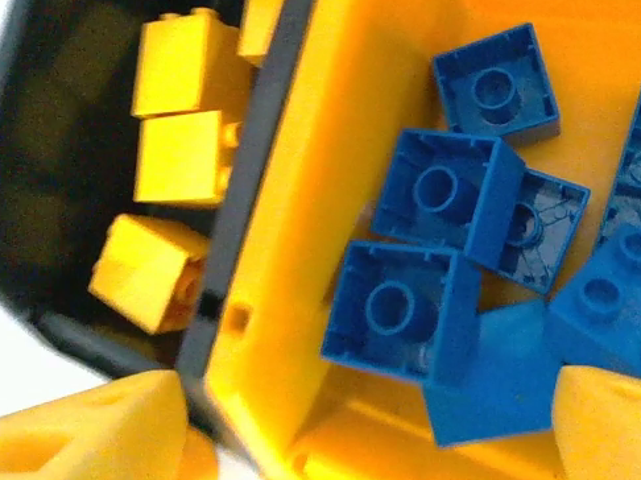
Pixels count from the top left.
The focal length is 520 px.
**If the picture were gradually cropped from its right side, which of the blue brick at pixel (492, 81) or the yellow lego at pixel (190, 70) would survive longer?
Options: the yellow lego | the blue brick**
the yellow lego

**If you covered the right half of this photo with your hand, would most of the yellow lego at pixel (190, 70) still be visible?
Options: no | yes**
yes

